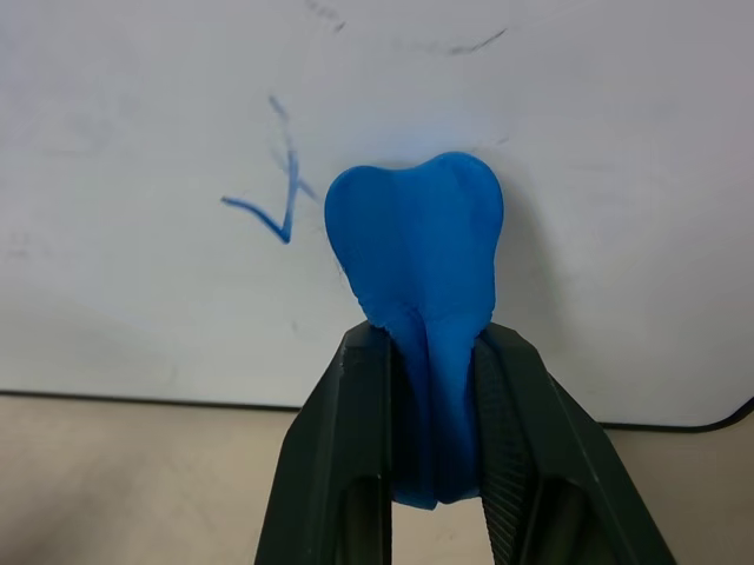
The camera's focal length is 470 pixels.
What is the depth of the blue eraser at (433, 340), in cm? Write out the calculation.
Real size ~ 6.1 cm
Endpoints: (407, 168), (457, 499)
Size in pixels = sqrt((457 - 407)**2 + (499 - 168)**2) = 335 px
Distance from the camera = focal length * real size / size in pixels = 470 * 6.1 / 335 = 8.6 cm
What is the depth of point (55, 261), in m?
0.126
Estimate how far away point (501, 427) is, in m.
0.069
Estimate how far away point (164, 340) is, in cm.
14.9
